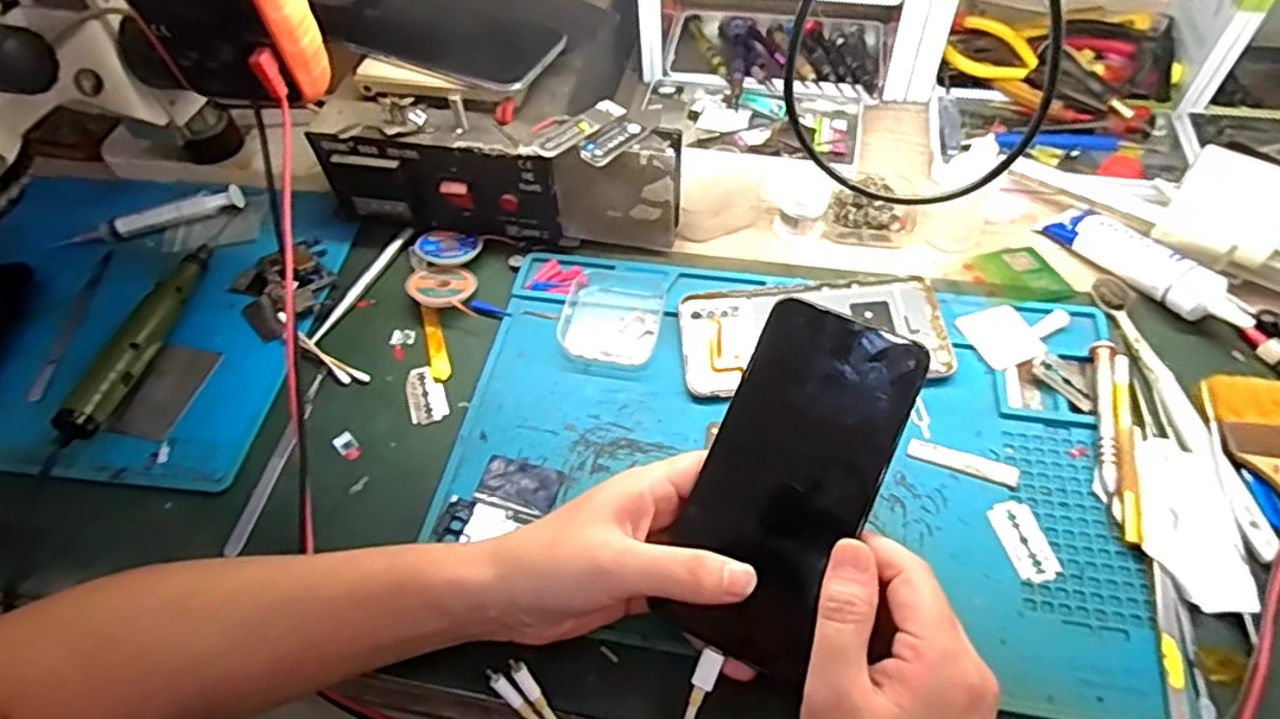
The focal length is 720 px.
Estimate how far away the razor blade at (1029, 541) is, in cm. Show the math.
Opposite edges: (1002, 501), (1046, 583)
Physical size across the view ≈ 4.8 cm
Apparent size = √((1046 - 1002)² + (583 - 501)²) = 93 px
Distance from the camera = focal length · physical size / apparent size = 720 · 4.8 / 93 = 37.2 cm
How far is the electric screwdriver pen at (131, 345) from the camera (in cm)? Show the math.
Opposite edges: (205, 245), (62, 446)
Physical size across the view ≈ 15.8 cm
Apparent size = √((205 - 62)² + (446 - 245)²) = 247 px
Distance from the camera = focal length · physical size / apparent size = 720 · 15.8 / 247 = 46.1 cm
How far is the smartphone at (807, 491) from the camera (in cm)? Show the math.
Opposite edges: (845, 315), (711, 647)
Physical size across the view ≈ 16.3 cm
Apparent size = √((845 - 711)² + (647 - 315)²) = 358 px
Distance from the camera = focal length · physical size / apparent size = 720 · 16.3 / 358 = 32.8 cm
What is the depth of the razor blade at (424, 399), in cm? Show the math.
Opposite edges: (418, 367), (432, 423)
Physical size across the view ≈ 3.6 cm
Apparent size = √((432 - 418)² + (423 - 367)²) = 58 px
Distance from the camera = focal length · physical size / apparent size = 720 · 3.6 / 58 = 44.7 cm
